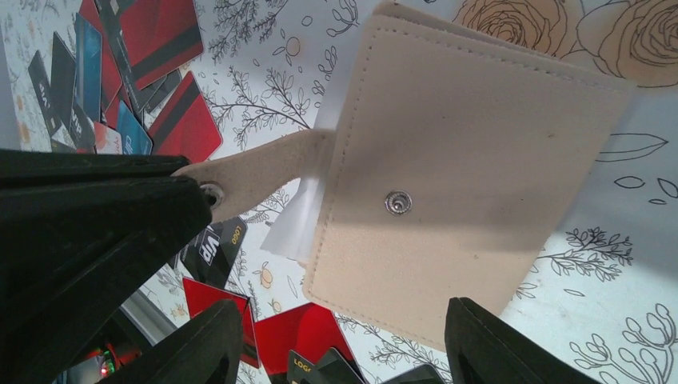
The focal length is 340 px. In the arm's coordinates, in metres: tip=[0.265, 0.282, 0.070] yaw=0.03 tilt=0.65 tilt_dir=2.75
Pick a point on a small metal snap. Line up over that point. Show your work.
Small metal snap: at (399, 200)
Spot straight below the gripper: (403, 275)
Offset right in the picture ≈ 0.000 m
Offset up in the picture ≈ 0.028 m
Picture right, in the arm's axes = (cos(yaw), sin(yaw)) = (cos(0.03), sin(0.03)) = (1.000, 0.030)
Picture up, in the arm's axes = (-sin(yaw), cos(yaw)) = (-0.030, 1.000)
Move = offset right * picture right + offset up * picture up = 0.000 * (1.000, 0.030) + 0.028 * (-0.030, 1.000) = (-0.001, 0.028) m
New position = tip + move = (0.265, 0.282) + (-0.001, 0.028) = (0.264, 0.310) m
Length of the move = sqrt((-0.001)^2 + 0.028^2) = 0.028 m
Lined up already (within 0.02 m)? 0.028 >= 0.02, so no
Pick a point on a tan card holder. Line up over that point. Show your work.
Tan card holder: at (476, 122)
Spot straight below the gripper: (403, 275)
Offset right in the picture ≈ 0.022 m
Offset up in the picture ≈ 0.052 m
Picture right, in the arm's axes = (cos(yaw), sin(yaw)) = (cos(0.03), sin(0.03)) = (1.000, 0.030)
Picture up, in the arm's axes = (-sin(yaw), cos(yaw)) = (-0.030, 1.000)
Move = offset right * picture right + offset up * picture up = 0.022 * (1.000, 0.030) + 0.052 * (-0.030, 1.000) = (0.020, 0.053) m
New position = tip + move = (0.265, 0.282) + (0.020, 0.053) = (0.285, 0.335) m
Length of the move = sqrt(0.020^2 + 0.053^2) = 0.057 m
Lined up already (within 0.02 m)? 0.057 >= 0.02, so no
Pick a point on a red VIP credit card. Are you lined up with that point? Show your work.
Red VIP credit card: at (158, 22)
Spot straight below the gripper: (403, 275)
Offset right in the picture ≈ -0.191 m
Offset up in the picture ≈ 0.124 m
Picture right, in the arm's axes = (cos(yaw), sin(yaw)) = (cos(0.03), sin(0.03)) = (1.000, 0.030)
Picture up, in the arm's axes = (-sin(yaw), cos(yaw)) = (-0.030, 1.000)
Move = offset right * picture right + offset up * picture up = -0.191 * (1.000, 0.030) + 0.124 * (-0.030, 1.000) = (-0.195, 0.118) m
New position = tip + move = (0.265, 0.282) + (-0.195, 0.118) = (0.070, 0.400) m
Length of the move = sqrt((-0.195)^2 + 0.118^2) = 0.228 m
Lined up (within 0.02 m)? 0.228 >= 0.02, so no
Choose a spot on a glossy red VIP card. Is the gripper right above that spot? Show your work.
Glossy red VIP card: at (185, 135)
Spot straight below the gripper: (403, 275)
Offset right in the picture ≈ -0.178 m
Offset up in the picture ≈ 0.049 m
Picture right, in the arm's axes = (cos(yaw), sin(yaw)) = (cos(0.03), sin(0.03)) = (1.000, 0.030)
Picture up, in the arm's axes = (-sin(yaw), cos(yaw)) = (-0.030, 1.000)
Move = offset right * picture right + offset up * picture up = -0.178 * (1.000, 0.030) + 0.049 * (-0.030, 1.000) = (-0.179, 0.044) m
New position = tip + move = (0.265, 0.282) + (-0.179, 0.044) = (0.086, 0.326) m
Length of the move = sqrt((-0.179)^2 + 0.044^2) = 0.184 m
Lined up (within 0.02 m)? 0.184 >= 0.02, so no
